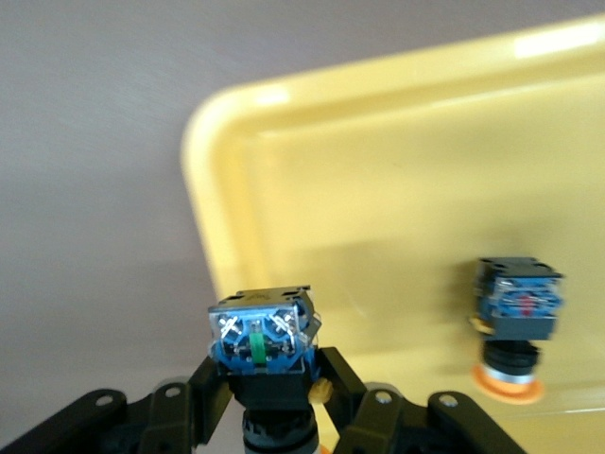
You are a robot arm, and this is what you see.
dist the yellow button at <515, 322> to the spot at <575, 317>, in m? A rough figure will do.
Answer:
0.06 meters
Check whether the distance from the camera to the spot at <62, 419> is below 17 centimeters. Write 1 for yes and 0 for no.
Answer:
1
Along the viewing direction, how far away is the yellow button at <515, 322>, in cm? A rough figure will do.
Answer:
20 centimeters
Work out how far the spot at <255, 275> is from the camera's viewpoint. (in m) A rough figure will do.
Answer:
0.22 meters
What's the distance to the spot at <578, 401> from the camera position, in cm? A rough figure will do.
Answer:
24 centimeters
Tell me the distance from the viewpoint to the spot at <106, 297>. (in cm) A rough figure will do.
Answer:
24 centimeters
